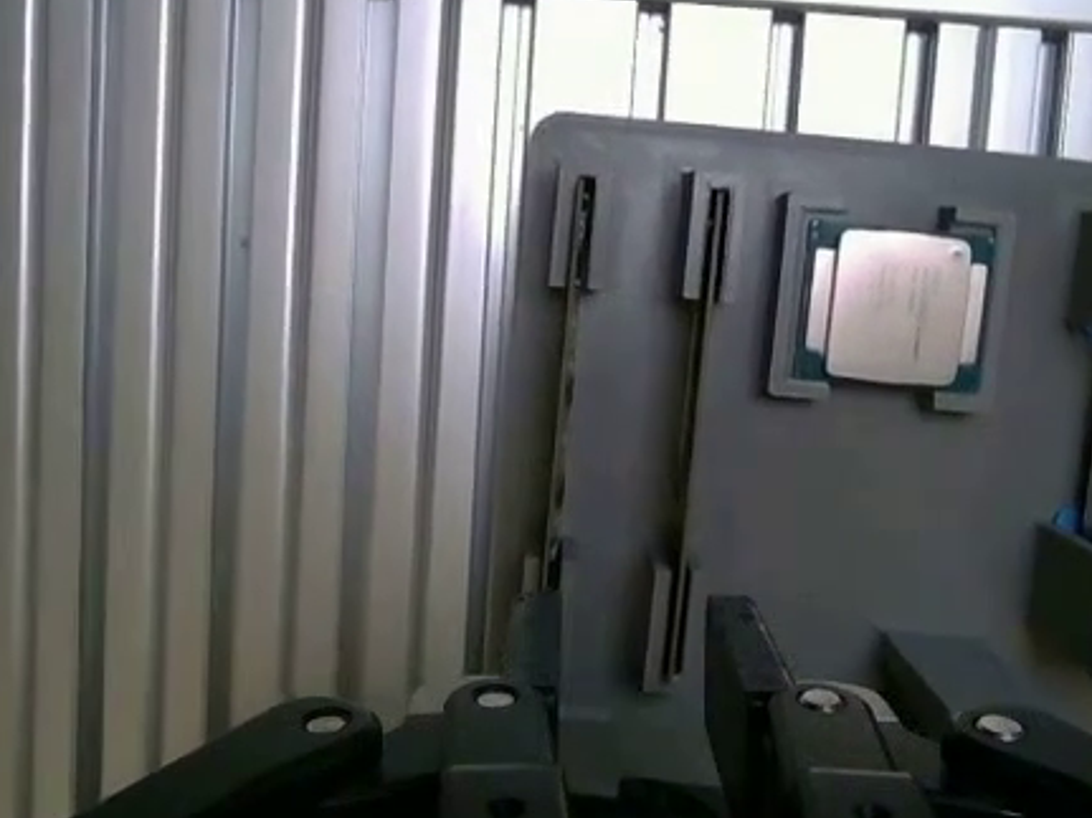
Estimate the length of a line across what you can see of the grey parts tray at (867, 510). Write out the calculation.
Actual size ~ 17.4 cm
Opposite edges: (501, 410), (1084, 461)
Size in the image = sqrt((1084 - 501)**2 + (461 - 410)**2) = 585 px
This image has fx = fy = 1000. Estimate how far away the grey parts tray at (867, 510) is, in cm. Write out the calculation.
Depth = focal length * actual size / size in the image = 1000 * 17.4 / 585 = 29.7 cm
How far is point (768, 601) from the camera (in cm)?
29.8
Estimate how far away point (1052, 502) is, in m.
0.296
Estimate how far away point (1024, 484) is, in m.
0.295
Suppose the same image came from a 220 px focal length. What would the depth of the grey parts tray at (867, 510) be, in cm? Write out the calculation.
Depth = focal length * actual size / size in the image = 220 * 17.4 / 585 = 6.5 cm
